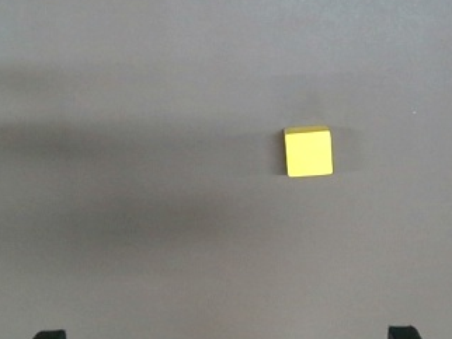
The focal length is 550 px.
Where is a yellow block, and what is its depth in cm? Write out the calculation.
Pixel: (309, 144)
Endpoints: (307, 126), (310, 175)
Apparent span = √((310 − 307)² + (175 − 126)²) = 49 px
Real span ≈ 5.4 cm
Depth = focal length × real span / apparent span = 550 × 5.4 / 49 = 60.6 cm
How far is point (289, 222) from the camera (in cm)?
66.1
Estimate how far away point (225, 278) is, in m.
0.677
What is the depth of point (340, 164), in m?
0.647
